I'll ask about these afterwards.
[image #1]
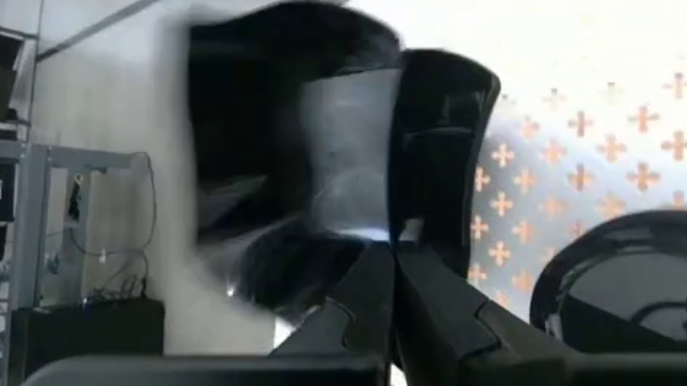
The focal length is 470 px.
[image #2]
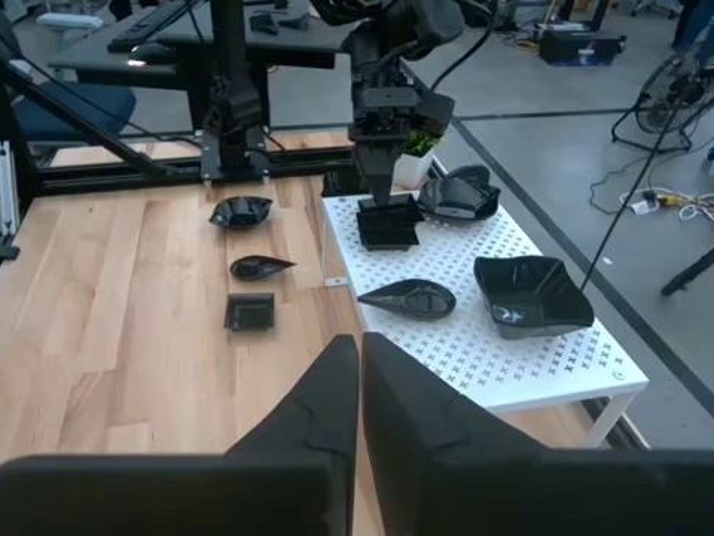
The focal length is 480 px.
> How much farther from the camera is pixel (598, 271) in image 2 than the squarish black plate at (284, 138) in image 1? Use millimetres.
2031
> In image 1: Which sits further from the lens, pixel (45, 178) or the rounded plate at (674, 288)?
pixel (45, 178)
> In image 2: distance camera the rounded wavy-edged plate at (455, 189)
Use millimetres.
584
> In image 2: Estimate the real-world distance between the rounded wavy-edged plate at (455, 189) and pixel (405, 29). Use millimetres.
187
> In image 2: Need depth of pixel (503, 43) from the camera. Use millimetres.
4605
